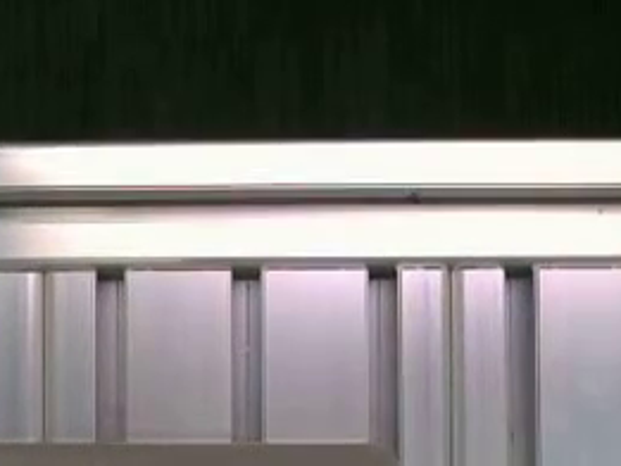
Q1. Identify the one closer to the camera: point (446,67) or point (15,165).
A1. Point (15,165)

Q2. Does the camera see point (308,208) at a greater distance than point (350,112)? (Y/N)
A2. N

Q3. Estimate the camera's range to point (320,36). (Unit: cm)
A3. 110.4 cm

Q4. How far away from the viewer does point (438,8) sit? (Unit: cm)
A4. 111.9 cm

